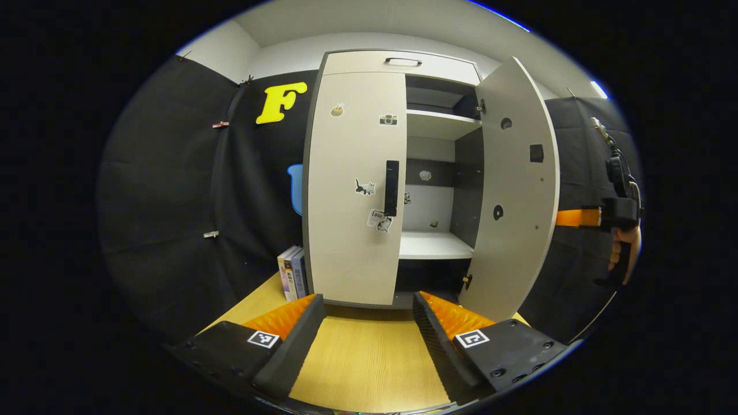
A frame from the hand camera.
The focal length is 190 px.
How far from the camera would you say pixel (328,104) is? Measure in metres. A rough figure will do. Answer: About 0.43 m from the camera.
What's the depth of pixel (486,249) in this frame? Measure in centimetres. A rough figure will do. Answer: Its depth is about 41 cm.
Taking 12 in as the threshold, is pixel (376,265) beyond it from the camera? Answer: Yes
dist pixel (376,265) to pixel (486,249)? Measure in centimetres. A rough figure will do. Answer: Just about 31 cm.
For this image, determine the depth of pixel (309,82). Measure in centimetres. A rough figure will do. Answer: The depth is 77 cm.
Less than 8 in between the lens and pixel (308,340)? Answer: Yes
